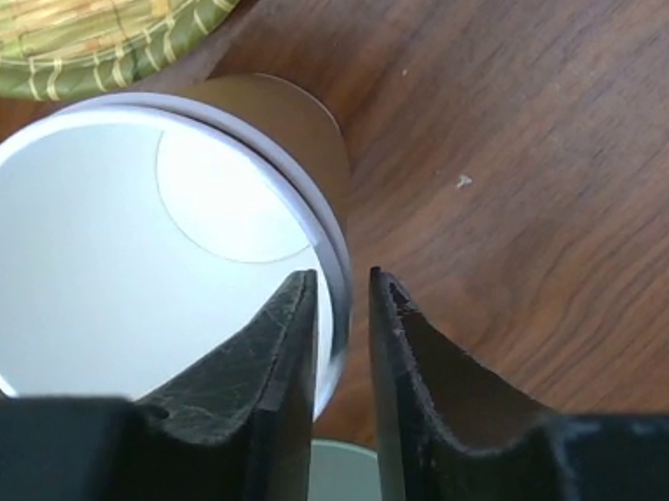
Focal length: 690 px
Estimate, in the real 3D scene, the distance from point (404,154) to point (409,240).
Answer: 32 mm
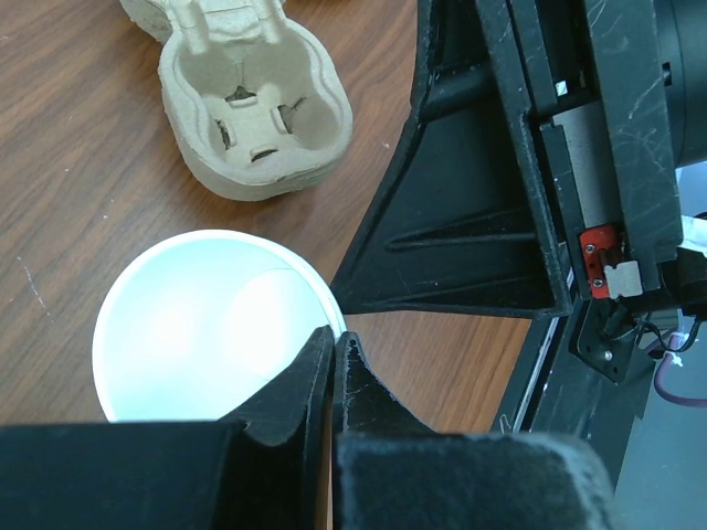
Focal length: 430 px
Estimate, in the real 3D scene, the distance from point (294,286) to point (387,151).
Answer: 246 mm
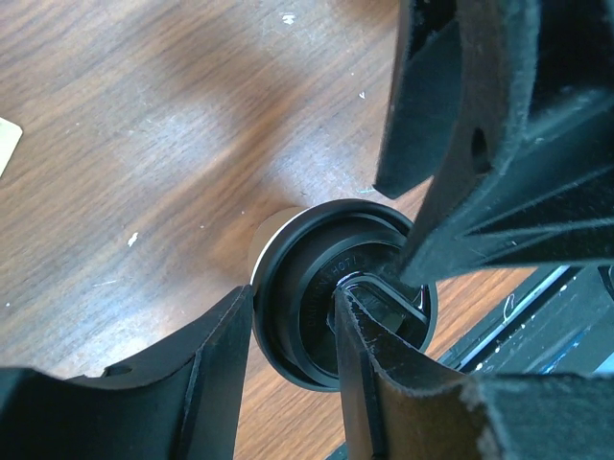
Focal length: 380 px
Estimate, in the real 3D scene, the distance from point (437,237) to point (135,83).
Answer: 189 mm
